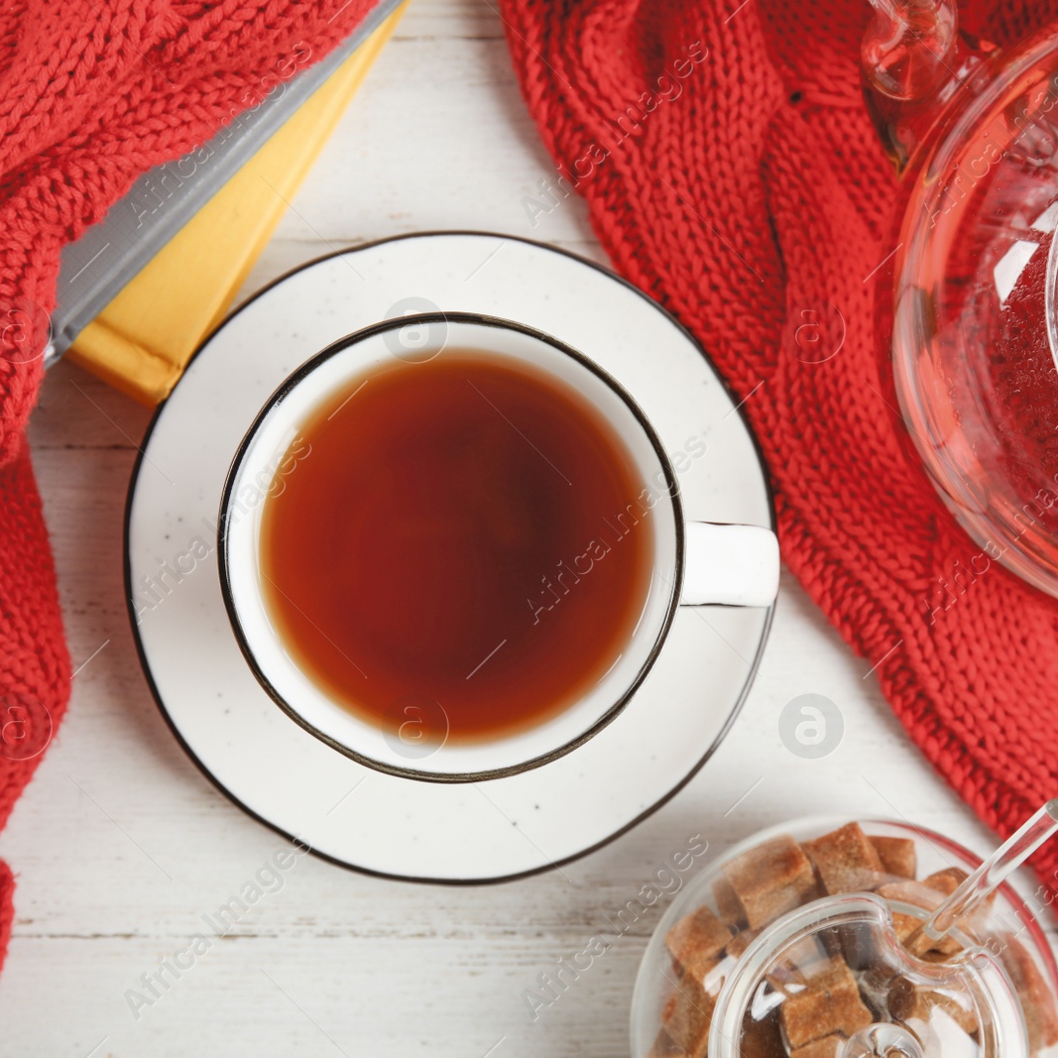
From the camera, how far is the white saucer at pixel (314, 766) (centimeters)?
38.3 cm
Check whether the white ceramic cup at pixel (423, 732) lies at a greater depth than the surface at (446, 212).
nope
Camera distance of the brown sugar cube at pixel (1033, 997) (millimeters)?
370 mm
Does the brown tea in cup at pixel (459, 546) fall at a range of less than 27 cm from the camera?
nope
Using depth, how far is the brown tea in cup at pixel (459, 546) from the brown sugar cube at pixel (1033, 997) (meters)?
0.170 m
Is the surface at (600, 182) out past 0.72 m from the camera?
nope
